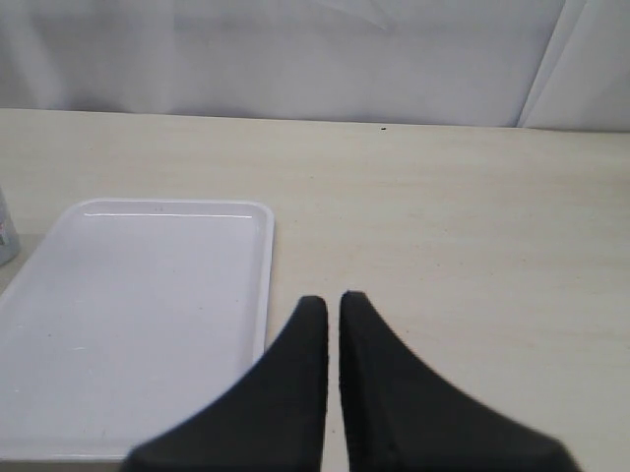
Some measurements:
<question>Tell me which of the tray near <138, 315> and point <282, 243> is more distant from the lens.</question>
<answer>Point <282, 243>, I'd say.</answer>
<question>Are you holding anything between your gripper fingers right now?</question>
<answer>No, there is nothing between my gripper fingers.</answer>
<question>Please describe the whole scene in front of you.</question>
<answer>A light wood-coloured tabletop fills most of the view, with an empty white tray on the left and a silvery-grey object partly cut off at the left edge. Behind the table is a plain, pale grey backdrop. My two dark gripper fingers reach up from the bottom of the view.</answer>
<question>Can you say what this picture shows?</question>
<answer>It shows a shallow white tray on a pale wooden table, with my dark gripper fingers in the foreground.</answer>
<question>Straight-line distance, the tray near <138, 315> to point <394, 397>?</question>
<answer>Roughly 30.9cm in a straight line.</answer>
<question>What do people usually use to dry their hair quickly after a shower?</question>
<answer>A hair dryer</answer>
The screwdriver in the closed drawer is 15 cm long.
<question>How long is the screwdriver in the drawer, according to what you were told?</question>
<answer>The screwdriver is 15 cm long.</answer>
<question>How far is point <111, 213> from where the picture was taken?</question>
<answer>44.3cm, roughly.</answer>
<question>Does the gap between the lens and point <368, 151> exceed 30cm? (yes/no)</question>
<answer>Yes</answer>
